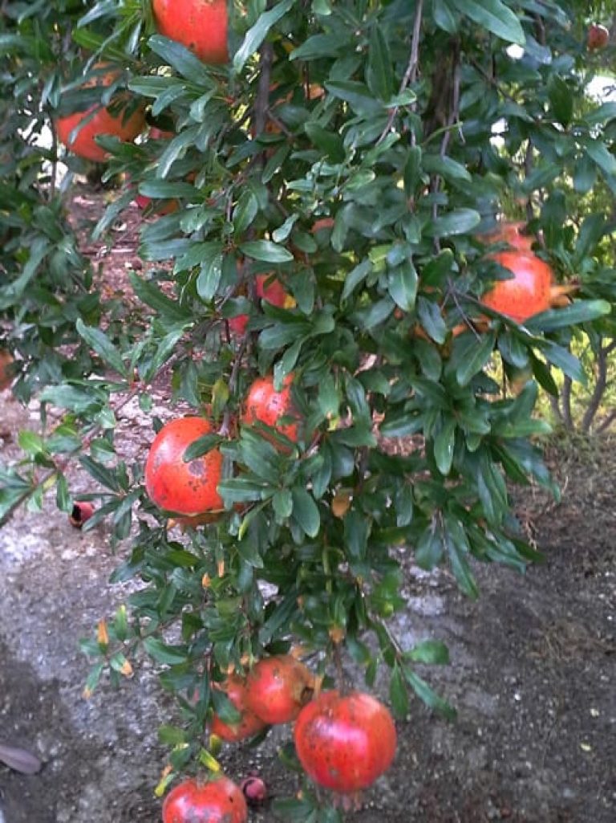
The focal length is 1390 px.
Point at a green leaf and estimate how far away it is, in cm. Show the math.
Pixel: (569, 315)
Opposite edges: (525, 326), (610, 305)
Size in pixels = sqrt((610 - 525)^2 + (326 - 305)^2) = 88 px
Actual size: about 6.4 cm
Distance = focal length * actual size / size in pixels = 1390 * 6.4 / 88 = 101.1 cm
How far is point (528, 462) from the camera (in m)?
1.079
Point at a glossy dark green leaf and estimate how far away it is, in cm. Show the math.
Pixel: (101, 346)
Opposite edges: (77, 318), (126, 375)
Size in pixels = sqrt((126 - 77)^2 + (375 - 318)^2) = 75 px
Actual size: about 6.3 cm
Distance = focal length * actual size / size in pixels = 1390 * 6.3 / 75 = 116.8 cm
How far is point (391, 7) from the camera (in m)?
1.026
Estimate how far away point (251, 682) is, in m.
1.256
